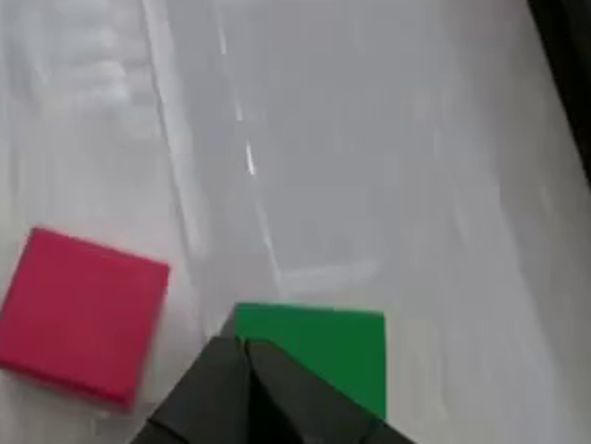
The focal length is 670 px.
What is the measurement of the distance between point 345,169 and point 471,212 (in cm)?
3.6

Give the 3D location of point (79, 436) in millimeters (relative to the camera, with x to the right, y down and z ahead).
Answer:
(-51, 51, 152)

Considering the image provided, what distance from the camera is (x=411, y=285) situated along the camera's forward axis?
0.606 ft

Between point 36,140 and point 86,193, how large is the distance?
2.1 cm

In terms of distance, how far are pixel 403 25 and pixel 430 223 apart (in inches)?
2.47

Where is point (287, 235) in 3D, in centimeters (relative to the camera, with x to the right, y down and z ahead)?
(-0.3, 0.4, 18.2)

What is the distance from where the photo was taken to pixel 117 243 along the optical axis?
0.171m

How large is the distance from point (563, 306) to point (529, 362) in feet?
0.062

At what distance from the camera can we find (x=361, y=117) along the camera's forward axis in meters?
0.200

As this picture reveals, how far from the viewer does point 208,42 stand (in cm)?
19.8

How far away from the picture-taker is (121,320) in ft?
0.442

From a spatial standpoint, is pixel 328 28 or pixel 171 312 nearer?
pixel 171 312

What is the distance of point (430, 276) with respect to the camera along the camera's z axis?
0.612 feet

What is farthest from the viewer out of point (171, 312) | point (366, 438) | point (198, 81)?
point (198, 81)

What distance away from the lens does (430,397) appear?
17.5 cm

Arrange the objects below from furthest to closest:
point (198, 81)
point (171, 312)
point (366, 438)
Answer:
1. point (198, 81)
2. point (171, 312)
3. point (366, 438)

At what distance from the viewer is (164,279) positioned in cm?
14.1

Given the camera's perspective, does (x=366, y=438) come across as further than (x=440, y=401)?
No

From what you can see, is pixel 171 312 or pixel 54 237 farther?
pixel 171 312

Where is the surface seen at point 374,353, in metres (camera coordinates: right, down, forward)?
(0.015, 0.027, 0.142)

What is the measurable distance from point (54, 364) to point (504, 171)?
0.445 ft

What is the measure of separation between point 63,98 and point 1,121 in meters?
0.018

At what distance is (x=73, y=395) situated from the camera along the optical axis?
0.154m
